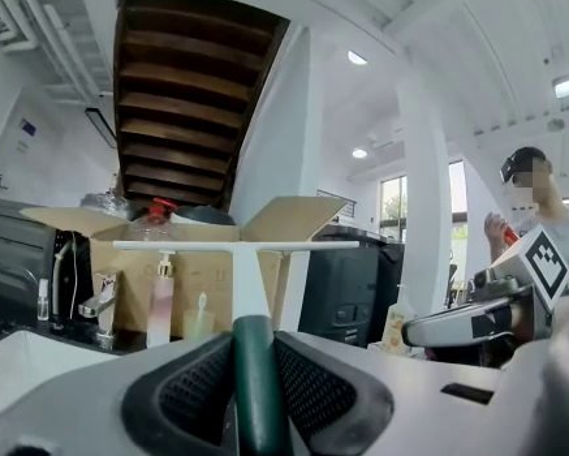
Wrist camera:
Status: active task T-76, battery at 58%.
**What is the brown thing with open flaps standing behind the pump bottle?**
It is an open cardboard box.

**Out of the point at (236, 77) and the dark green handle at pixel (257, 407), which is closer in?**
the dark green handle at pixel (257, 407)

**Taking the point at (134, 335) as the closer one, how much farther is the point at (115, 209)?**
34.1 in

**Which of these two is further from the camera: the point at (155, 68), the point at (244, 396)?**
the point at (155, 68)

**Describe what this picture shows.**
A gripper holds a squeegee with a green handle and white blade near a counter with bottles and a cardboard box, with a wooden staircase overhead and a person wearing a cap off to the right.

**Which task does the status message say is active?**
Task T-76.

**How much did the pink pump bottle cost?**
The photo can't tell me that.

